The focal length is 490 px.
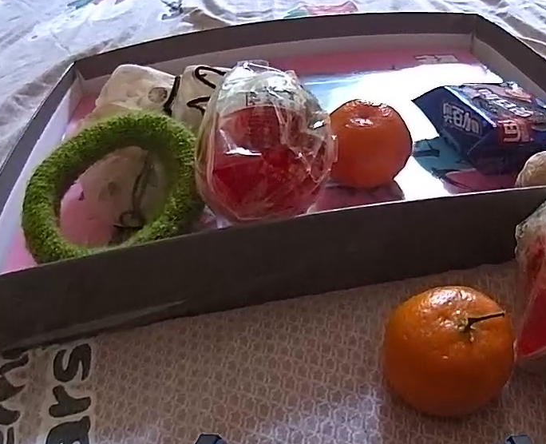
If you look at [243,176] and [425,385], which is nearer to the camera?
[425,385]

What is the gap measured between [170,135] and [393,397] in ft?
0.434

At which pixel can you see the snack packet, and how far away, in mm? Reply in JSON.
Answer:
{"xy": [492, 124], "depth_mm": 198}

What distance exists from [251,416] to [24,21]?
602 mm

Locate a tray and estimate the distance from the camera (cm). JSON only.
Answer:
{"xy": [249, 279], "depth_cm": 16.9}

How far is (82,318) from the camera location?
0.565 feet

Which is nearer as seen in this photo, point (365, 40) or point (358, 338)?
point (358, 338)

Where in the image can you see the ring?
[109, 188]

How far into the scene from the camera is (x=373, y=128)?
0.197m

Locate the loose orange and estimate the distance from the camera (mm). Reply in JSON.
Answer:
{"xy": [449, 349], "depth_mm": 120}

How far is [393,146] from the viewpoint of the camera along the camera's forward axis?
0.649ft

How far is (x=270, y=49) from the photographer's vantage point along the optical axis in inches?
13.34

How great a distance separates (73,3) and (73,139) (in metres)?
0.473

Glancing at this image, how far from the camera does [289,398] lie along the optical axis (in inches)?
5.53

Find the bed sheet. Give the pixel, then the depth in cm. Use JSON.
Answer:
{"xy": [297, 431], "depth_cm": 13.2}

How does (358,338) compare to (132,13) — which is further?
(132,13)

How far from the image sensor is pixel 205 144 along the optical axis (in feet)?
0.534

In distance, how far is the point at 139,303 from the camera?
0.561 feet

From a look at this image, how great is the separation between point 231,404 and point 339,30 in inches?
11.08

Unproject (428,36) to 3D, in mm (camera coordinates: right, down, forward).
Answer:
(108, -143, 339)

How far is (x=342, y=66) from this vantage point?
1.059 ft

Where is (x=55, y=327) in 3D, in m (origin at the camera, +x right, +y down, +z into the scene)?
(-0.085, 0.036, 0.173)
